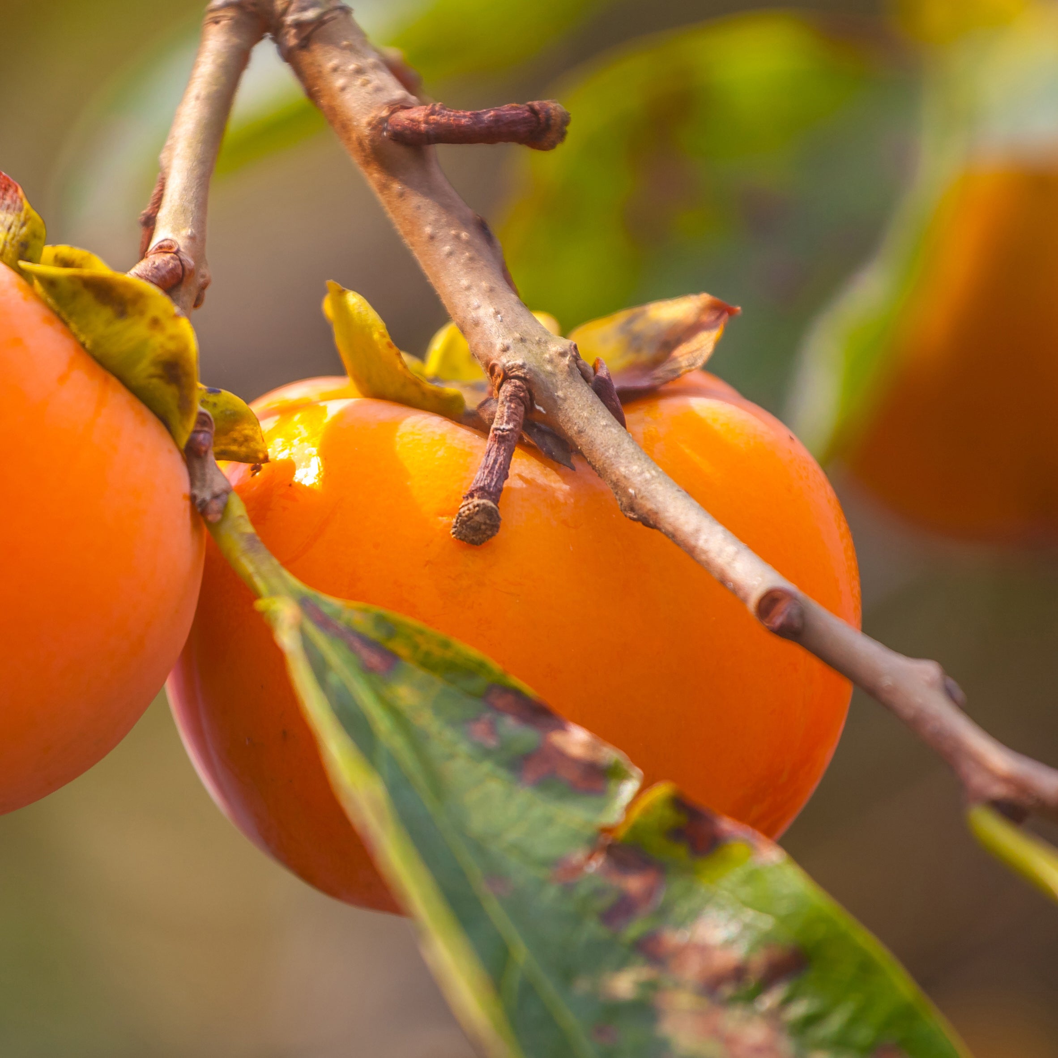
### In this photo, does the ripe persimmon near [522, 604] lie less than 11 inches from the point the shot was taken from?
a: No
b: Yes
b: Yes

### what depth is the yellow leaf near [129, 336] at
a: 11.3 inches
b: 7.0 inches
c: 18.2 inches
b: 7.0 inches

### Of point [22, 564] and point [796, 557], which lies nearer to the camera?
a: point [796, 557]
b: point [22, 564]
b: point [22, 564]

### If I'm looking through this camera, how far away is point [397, 781]?
a: 11.9 inches
b: 6.4 inches
c: 22.2 inches
b: 6.4 inches

### I'd like to know the distance between point [22, 564] and the yellow leaf near [129, 336].
a: 1.8 inches
b: 1.0 inches
b: 1.0 inches

### Estimate the distance from the camera to point [399, 761].
a: 4.0 inches
b: 2.5 inches
c: 6.5 inches
c: 6.5 inches

